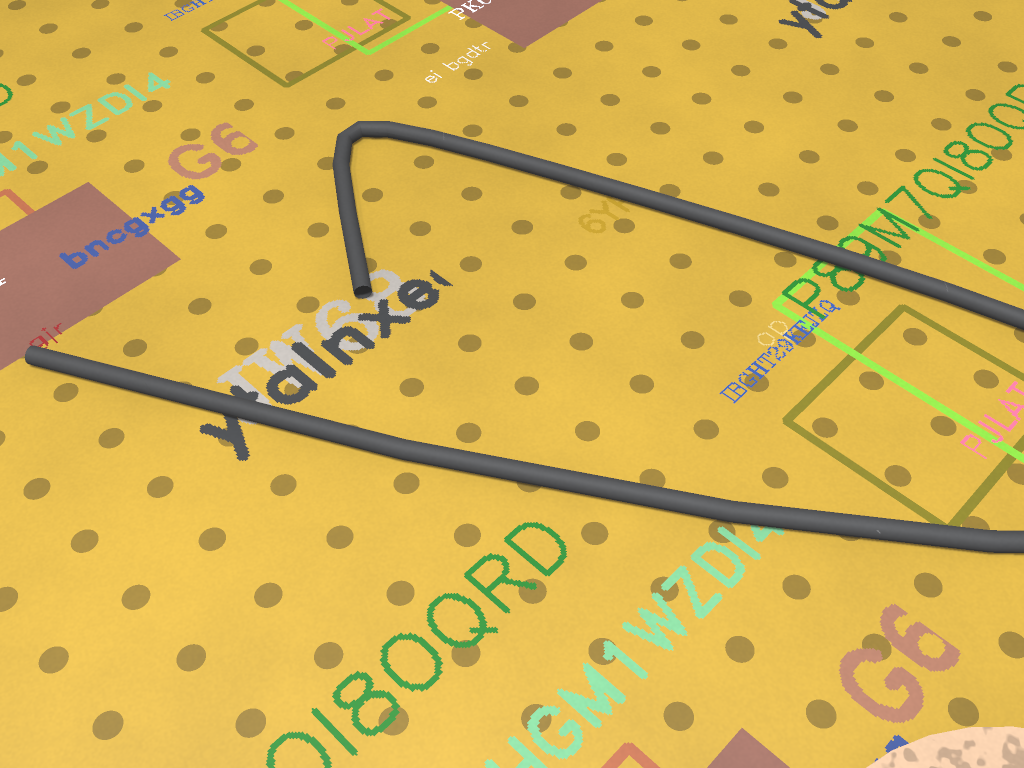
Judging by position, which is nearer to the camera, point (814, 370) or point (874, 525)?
point (874, 525)

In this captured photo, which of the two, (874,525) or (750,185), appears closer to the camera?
(874,525)

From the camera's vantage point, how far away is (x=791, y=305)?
0.265m

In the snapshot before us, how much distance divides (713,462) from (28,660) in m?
0.140

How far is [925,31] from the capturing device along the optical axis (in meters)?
0.334

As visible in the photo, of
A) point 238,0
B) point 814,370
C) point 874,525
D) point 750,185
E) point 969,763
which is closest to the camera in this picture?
point 969,763

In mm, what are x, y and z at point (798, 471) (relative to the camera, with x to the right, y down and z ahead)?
(60, 18, 235)

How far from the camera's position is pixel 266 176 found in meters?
0.295

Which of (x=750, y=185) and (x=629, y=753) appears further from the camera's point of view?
(x=750, y=185)

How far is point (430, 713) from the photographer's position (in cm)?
20.2

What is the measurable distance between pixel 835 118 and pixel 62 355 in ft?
0.685

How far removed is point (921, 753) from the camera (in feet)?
0.634

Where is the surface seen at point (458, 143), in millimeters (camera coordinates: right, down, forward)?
(-14, -63, 297)

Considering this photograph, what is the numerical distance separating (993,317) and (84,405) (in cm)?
20.7

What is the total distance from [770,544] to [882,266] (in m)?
0.082

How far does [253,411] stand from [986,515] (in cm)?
15.4

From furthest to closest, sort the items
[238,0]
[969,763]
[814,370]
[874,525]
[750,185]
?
1. [238,0]
2. [750,185]
3. [814,370]
4. [874,525]
5. [969,763]

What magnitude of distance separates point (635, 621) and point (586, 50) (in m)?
0.184

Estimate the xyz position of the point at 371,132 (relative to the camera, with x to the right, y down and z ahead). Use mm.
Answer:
(-38, -68, 302)

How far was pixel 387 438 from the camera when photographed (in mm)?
236

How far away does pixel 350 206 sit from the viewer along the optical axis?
0.923 ft

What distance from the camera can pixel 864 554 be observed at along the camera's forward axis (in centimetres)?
22.3

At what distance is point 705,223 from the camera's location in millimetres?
280
